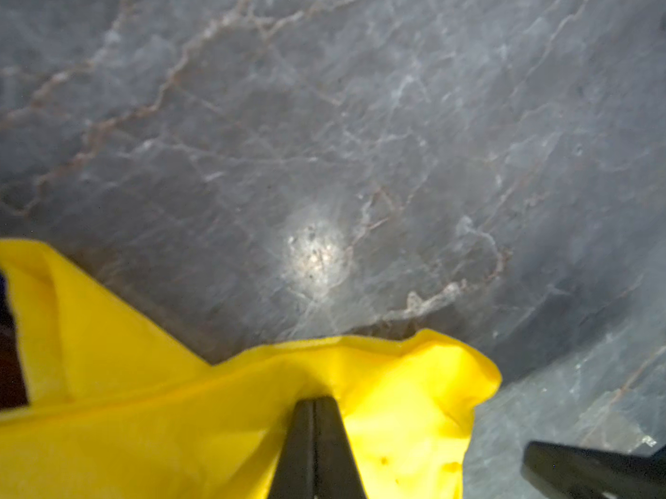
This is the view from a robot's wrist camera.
<question>Find the distance between the spot at (132, 130) and the camera.
(1) 3cm (2) 6cm</question>
<answer>(2)</answer>
<question>Please identify which of the spot at (418, 321) and the spot at (322, 120) is nearest the camera.
(1) the spot at (322, 120) (2) the spot at (418, 321)</question>
<answer>(1)</answer>
<question>Measure the spot at (634, 103) to the spot at (418, 321), straight line.
(1) 1cm (2) 9cm (3) 3cm (4) 5cm</question>
<answer>(2)</answer>
<question>The spot at (331, 390) to the spot at (286, 205), how far?
(1) 5cm (2) 2cm (3) 1cm</question>
<answer>(1)</answer>
<question>Of the two, the spot at (286, 205) and the spot at (454, 273), which one is farther back?
(1) the spot at (454, 273) (2) the spot at (286, 205)</question>
<answer>(1)</answer>
<question>Determine whether the spot at (331, 390) is located at a distance greater than 7cm from the camera.
(1) No (2) Yes</question>
<answer>(2)</answer>
